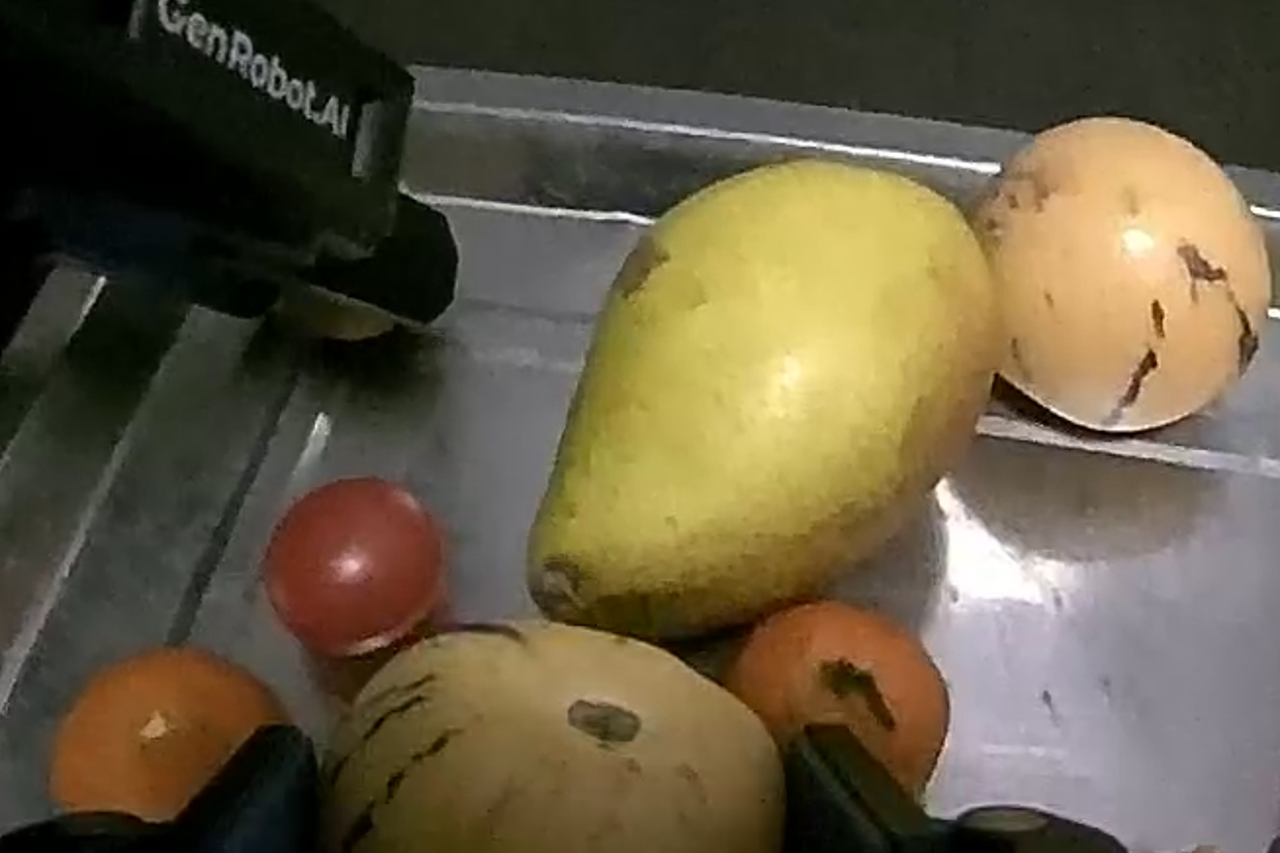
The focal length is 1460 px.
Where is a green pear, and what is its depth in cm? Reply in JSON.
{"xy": [801, 335], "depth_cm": 18.2}
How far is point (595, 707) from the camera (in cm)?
12.8
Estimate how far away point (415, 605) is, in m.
0.209
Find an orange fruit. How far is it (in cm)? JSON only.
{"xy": [159, 724], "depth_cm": 18.4}
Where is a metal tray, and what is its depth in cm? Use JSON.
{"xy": [1147, 619], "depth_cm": 20.5}
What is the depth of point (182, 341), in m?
0.260
